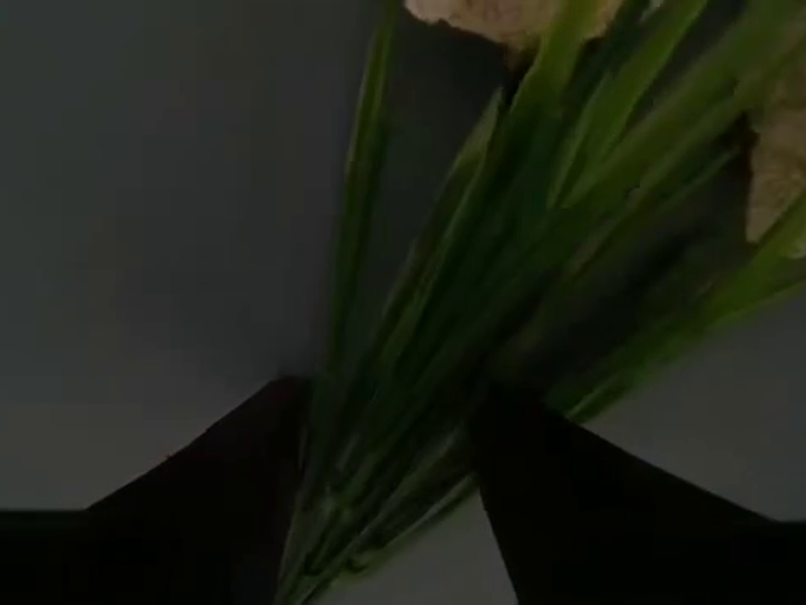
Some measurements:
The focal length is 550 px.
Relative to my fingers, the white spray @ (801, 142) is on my right.
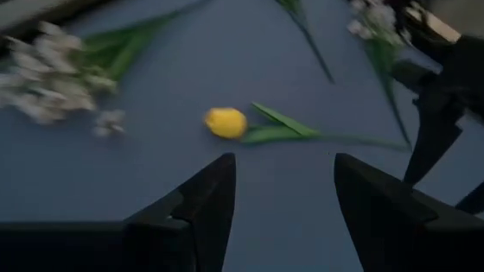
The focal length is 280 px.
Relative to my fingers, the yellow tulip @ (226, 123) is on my left.
